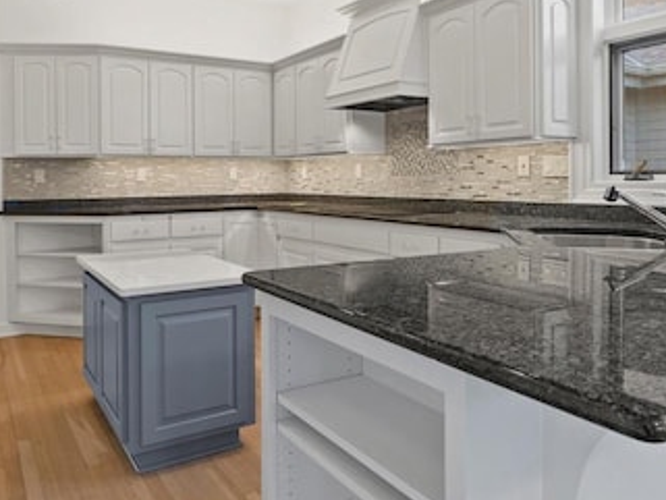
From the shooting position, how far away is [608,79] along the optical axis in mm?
3225

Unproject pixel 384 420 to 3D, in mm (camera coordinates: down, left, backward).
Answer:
(339, -100, -1265)

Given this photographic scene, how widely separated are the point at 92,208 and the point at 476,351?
442 centimetres

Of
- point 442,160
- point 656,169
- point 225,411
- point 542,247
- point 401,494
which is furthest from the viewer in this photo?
point 442,160

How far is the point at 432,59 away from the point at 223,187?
265 centimetres

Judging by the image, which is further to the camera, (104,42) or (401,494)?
(104,42)

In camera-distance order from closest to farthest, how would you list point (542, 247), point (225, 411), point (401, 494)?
point (401, 494)
point (542, 247)
point (225, 411)

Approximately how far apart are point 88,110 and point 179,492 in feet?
10.9

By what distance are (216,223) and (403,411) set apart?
385cm

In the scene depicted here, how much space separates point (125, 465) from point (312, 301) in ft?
5.75

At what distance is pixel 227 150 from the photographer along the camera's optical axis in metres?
5.28

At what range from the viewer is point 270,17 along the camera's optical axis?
18.9 feet

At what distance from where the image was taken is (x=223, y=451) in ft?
8.61

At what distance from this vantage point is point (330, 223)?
14.5 ft

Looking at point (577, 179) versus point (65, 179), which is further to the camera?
point (65, 179)

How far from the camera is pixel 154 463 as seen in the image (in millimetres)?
2471

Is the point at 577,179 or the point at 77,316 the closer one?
the point at 577,179

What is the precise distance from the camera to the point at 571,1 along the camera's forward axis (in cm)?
320

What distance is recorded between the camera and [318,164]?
5579mm

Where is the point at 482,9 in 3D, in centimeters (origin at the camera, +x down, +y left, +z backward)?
(-139, -85, -333)

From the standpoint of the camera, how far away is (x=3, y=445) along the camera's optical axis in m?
2.64

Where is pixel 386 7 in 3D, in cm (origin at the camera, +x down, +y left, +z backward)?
(-167, -36, -392)

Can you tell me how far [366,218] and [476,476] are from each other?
10.4 feet
